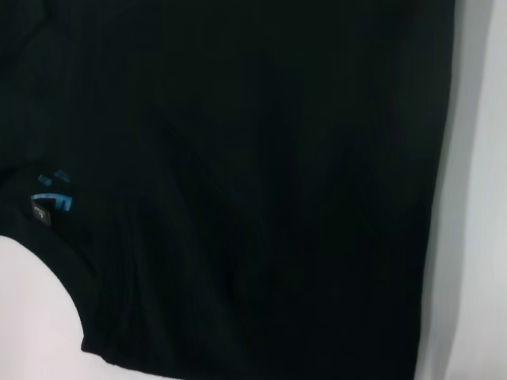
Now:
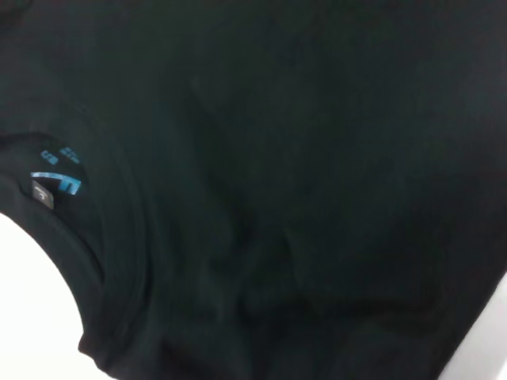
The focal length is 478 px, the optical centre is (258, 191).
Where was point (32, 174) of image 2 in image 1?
[31, 197]
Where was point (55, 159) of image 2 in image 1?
[50, 181]
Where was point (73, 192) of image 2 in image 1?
[67, 208]
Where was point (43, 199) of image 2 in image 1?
[42, 217]
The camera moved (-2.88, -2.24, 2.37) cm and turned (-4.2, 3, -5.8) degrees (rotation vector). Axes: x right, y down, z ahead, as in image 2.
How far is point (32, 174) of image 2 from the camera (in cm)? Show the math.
Match in image 1: (31, 197)
Lens distortion: small
Without the rotation = (31, 197) rotated by (4.2, -3, 5.8) degrees = (1, 137)
Shift in y = 137 - 174 = -37 px
Pixels from centre = 137 - 191 = -54 px
Depth = (focal length * move down - pixels from centre * move ahead) / shift = (478 * (-2.24) - (-54) * 2.37) / (-37) = (-1070.72 - (-127.98)) / (-37) = -942.74 / (-37) = 25.5 cm
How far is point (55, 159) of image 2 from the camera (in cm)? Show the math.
Match in image 1: (50, 181)
Lens distortion: small
Without the rotation = (50, 181) rotated by (4.2, -3, 5.8) degrees = (22, 122)
Shift in y = 122 - 159 = -37 px
Pixels from centre = 122 - 191 = -69 px
Depth = (focal length * move down - pixels from centre * move ahead) / shift = (478 * (-2.24) - (-69) * 2.37) / (-37) = (-1070.72 - (-163.53)) / (-37) = -907.19 / (-37) = 24.5 cm
